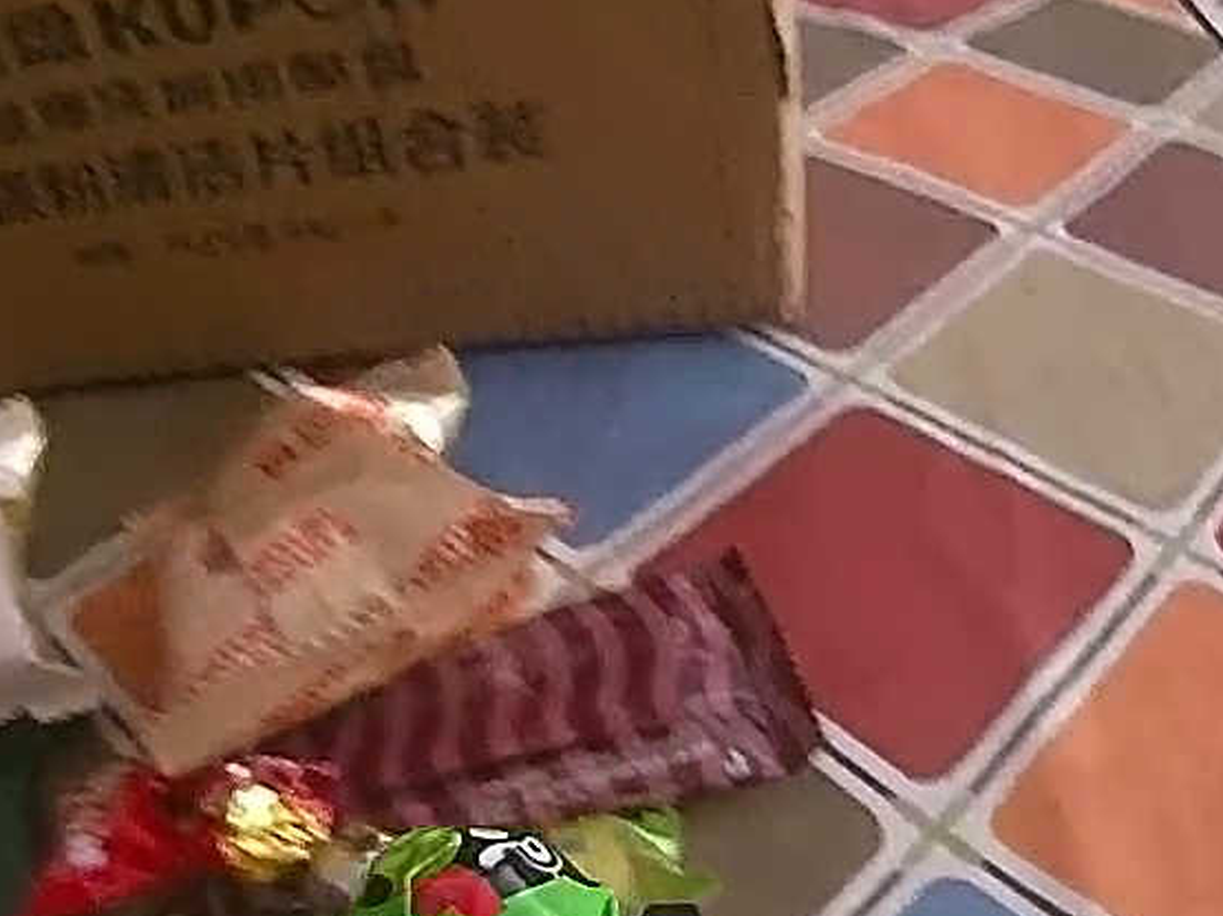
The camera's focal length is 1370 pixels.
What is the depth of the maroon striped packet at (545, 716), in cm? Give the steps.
Actual size ≈ 7.1 cm
Edges: (334, 769), (790, 655)
Size in the image = √((790 - 334)² + (769 - 655)²) = 470 px
Distance from the camera = focal length × actual size / size in the image = 1370 × 7.1 / 470 = 20.7 cm
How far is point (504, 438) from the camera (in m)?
0.265
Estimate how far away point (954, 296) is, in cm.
27.6
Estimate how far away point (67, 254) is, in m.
0.274
